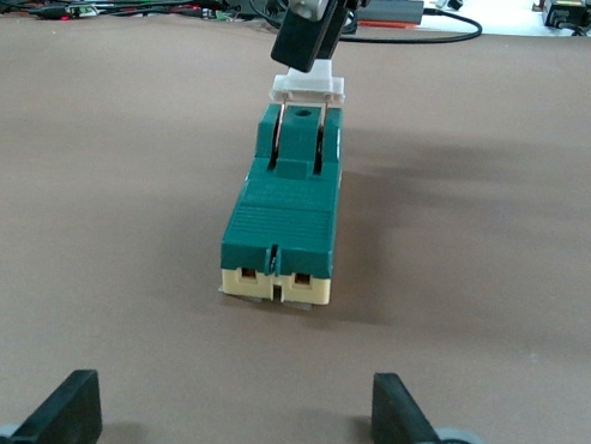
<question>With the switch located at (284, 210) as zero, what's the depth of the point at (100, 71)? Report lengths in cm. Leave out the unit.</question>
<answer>25.4</answer>
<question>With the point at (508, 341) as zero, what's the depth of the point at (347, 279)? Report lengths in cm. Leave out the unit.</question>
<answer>2.7</answer>
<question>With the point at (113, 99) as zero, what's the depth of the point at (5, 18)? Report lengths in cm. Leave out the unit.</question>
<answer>26.9</answer>
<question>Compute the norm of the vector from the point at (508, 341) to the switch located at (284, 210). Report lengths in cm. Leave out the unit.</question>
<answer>10.1</answer>
